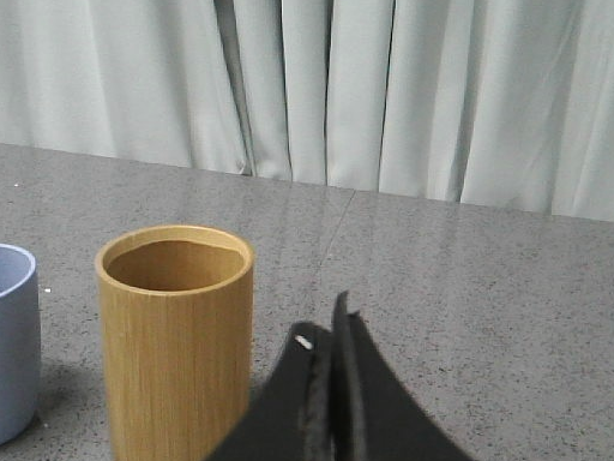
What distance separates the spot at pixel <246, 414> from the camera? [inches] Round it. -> Somewhere near 3 inches.
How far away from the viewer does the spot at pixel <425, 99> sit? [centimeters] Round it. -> It's roughly 74 centimeters from the lens.
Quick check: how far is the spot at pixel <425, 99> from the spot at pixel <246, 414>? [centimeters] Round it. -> About 70 centimeters apart.
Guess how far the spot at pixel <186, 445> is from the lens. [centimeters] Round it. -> I'd say 32 centimeters.
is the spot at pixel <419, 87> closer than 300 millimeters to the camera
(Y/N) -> N
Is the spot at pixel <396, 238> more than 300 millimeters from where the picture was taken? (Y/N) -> Y
